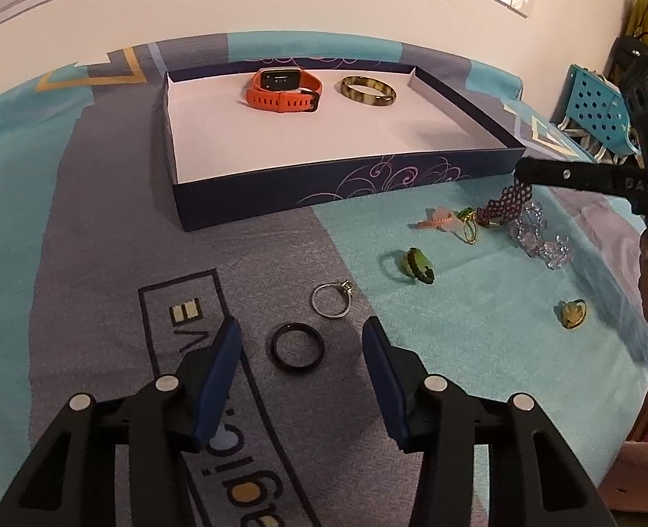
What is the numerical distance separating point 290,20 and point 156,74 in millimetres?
179

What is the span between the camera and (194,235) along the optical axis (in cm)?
15.1

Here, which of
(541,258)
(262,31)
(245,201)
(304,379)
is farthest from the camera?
(262,31)

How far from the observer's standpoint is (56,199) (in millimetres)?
147

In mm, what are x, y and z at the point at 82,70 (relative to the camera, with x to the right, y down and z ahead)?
(-265, -212, 211)

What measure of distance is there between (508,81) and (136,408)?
74.1 cm

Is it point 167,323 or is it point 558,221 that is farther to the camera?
point 558,221

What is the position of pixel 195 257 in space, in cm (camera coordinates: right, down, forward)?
(-6.3, -0.2, 14.3)

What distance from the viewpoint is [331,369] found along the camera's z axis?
0.404ft

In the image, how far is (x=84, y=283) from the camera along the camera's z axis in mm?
121

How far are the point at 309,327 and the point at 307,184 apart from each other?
0.076m

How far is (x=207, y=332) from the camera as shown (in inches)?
4.82

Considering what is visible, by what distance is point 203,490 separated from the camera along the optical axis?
0.274ft

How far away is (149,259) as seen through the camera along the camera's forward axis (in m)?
0.137

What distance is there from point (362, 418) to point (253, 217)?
0.379 feet

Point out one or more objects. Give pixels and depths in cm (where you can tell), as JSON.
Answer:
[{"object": "silver ring", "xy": [331, 298]}, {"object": "pink clip", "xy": [435, 219], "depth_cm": 18.6}, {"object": "yellow-green ring", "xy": [573, 312]}, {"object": "blue chair", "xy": [596, 110]}, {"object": "black ring", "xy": [298, 347]}, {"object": "tortoiseshell bangle", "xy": [368, 91]}]

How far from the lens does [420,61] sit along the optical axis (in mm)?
393

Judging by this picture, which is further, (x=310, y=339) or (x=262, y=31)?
(x=262, y=31)
